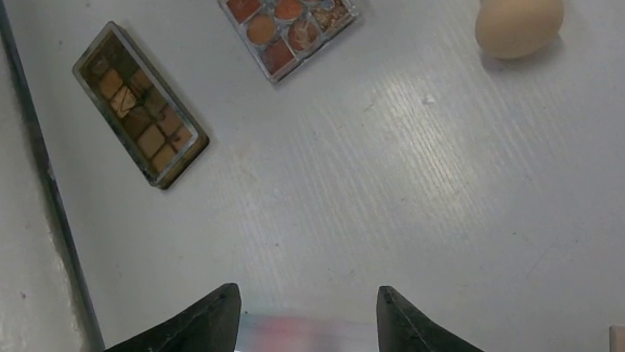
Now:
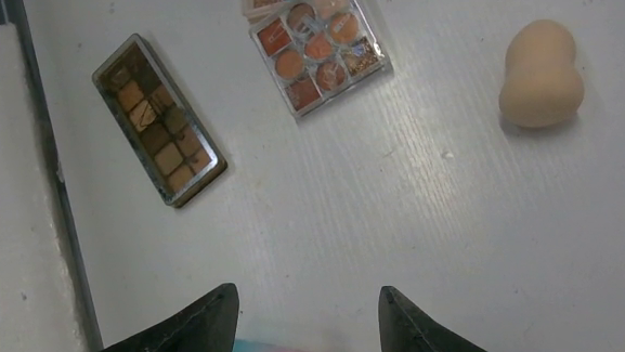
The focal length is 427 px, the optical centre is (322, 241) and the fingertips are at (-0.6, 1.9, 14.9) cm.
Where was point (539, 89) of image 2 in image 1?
[514, 11]
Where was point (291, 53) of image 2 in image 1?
[262, 17]
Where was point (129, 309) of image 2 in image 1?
[125, 296]
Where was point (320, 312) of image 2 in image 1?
[312, 277]
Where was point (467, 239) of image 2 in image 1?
[457, 184]
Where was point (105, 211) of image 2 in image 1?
[95, 201]
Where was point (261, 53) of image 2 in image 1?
[232, 22]
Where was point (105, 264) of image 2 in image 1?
[98, 254]
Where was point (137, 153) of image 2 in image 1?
[120, 138]
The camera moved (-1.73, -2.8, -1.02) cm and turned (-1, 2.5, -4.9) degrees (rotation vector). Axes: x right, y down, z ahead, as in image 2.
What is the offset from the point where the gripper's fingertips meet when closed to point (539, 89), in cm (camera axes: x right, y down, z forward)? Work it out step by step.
Same point in image 1: (514, 11)
Lens distortion: small
Corrected for the turn = (514, 11) rotated by (1, -2.5, 4.9) degrees = (513, 22)
Shift in y = 22 - 89 = -67 px
Pixels from centre = 22 - 241 = -219 px
Depth = (focal length · move down - pixels from centre · move ahead) / shift = (427 · (-2.8) - (-219) · (-1.02)) / (-67) = (-1195.6 - 223.38) / (-67) = -1418.98 / (-67) = 21.2 cm
Right of the camera ≈ 10.9 cm
Down from the camera ≈ -7.7 cm
From the fingertips = (right, down, depth) - fingertips = (10.9, -7.7, 21.2) - (-0.6, 1.9, 14.9) = (11.5, -9.6, 6.3) cm
Is that point where the fingertips would close? no
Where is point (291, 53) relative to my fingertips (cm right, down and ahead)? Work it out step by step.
Same point in image 1: (262, 17)
Lens distortion: small
Corrected for the turn = (262, 17) rotated by (1, -2.5, 4.9) degrees = (262, 1)
Shift in y = 1 - 53 = -52 px
Pixels from centre = 1 - 241 = -240 px
Depth = (focal length · move down - pixels from centre · move ahead) / shift = (427 · (-2.8) - (-240) · (-1.02)) / (-52) = (-1195.6 - 244.8) / (-52) = -1440.4 / (-52) = 27.7 cm
Right of the camera = (x - centre x) · depth / focal length = (291 - 322) · 27.7 / 427 = -2.0 cm
Down from the camera = (y - centre y) · depth / focal length = (53 - 241) · 27.7 / 427 = -12.2 cm
From the fingertips = (right, down, depth) - fingertips = (-2.0, -12.2, 27.7) - (-0.6, 1.9, 14.9) = (-1.4, -14.1, 12.8) cm
Is that point where the fingertips would close? no
